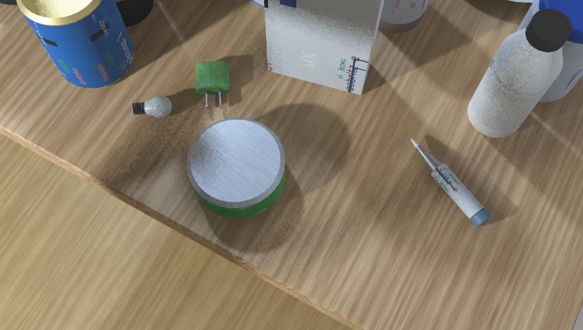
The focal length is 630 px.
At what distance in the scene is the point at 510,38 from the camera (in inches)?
19.70

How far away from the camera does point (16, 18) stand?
2.078 feet

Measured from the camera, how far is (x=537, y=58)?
47.8cm

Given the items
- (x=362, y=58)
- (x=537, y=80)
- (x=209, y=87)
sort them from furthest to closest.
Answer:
1. (x=209, y=87)
2. (x=362, y=58)
3. (x=537, y=80)

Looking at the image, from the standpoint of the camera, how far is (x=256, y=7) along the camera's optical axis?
0.640 m

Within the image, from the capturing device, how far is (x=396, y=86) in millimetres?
604

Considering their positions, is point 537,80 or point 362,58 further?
point 362,58

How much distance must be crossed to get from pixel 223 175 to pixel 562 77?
1.014ft

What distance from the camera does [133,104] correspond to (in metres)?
0.579

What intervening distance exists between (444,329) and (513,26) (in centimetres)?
31.5

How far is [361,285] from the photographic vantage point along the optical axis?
529 mm

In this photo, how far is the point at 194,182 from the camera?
0.528 metres

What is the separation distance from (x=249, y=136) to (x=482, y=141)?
0.218 metres

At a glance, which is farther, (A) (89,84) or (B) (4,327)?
(B) (4,327)

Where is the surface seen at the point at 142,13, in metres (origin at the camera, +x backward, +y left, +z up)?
(-0.625, 0.149, 0.151)

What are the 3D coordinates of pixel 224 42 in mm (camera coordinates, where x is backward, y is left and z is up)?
(-623, 67, 121)

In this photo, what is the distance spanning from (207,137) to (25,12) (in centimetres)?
17.8
